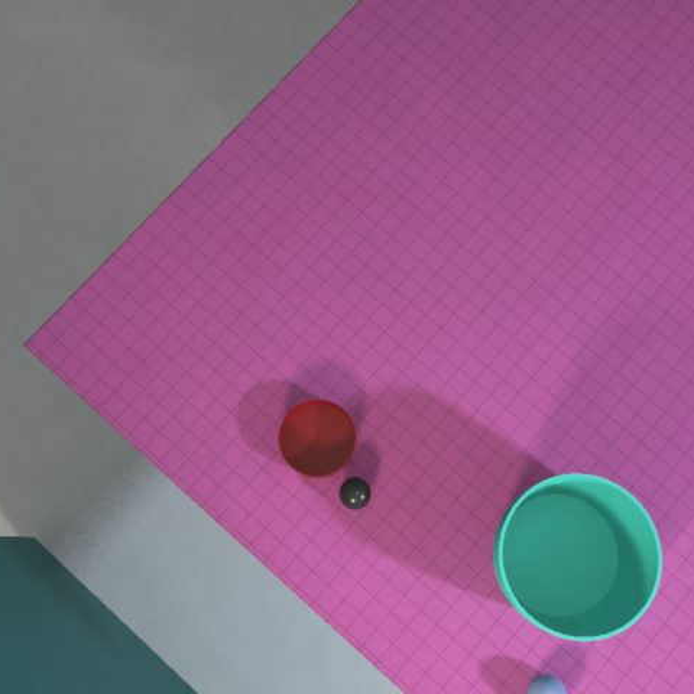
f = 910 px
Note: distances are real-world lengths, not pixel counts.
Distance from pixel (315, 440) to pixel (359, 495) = 8.6cm
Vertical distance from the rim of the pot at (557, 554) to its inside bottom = 10.2cm
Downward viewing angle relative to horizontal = 78°
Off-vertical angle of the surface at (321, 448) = 90°
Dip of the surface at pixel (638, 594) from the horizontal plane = 87°
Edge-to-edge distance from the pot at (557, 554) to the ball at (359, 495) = 13.9cm
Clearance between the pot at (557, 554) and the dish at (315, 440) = 17.3cm
